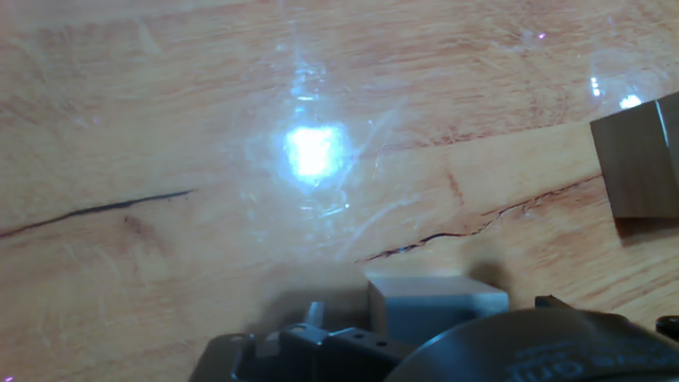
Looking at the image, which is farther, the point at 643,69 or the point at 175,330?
the point at 643,69

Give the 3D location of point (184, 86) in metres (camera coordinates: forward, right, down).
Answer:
(0.274, -0.092, -0.061)

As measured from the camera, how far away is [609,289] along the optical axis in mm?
289

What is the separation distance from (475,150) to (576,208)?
7.1 cm

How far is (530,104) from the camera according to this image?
11.47 inches

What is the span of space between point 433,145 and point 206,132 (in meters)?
0.132

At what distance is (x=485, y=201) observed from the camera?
286mm

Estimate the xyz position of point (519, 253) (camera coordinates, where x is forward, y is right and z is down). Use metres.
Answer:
(0.286, 0.103, 0.036)

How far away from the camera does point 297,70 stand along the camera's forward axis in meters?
0.280

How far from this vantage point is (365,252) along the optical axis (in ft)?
0.912

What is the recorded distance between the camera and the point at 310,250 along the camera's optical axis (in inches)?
10.84

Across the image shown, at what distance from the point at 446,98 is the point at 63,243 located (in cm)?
23.2

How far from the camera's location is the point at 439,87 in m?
0.287

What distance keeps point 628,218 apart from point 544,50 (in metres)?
0.114

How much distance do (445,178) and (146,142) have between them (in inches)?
6.79

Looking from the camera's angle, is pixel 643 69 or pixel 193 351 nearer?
pixel 193 351

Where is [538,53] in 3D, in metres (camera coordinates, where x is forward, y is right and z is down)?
(0.293, 0.117, -0.085)

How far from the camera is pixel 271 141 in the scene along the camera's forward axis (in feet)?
0.908

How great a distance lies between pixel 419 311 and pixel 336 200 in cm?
8.9

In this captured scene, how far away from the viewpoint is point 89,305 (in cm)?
26.3
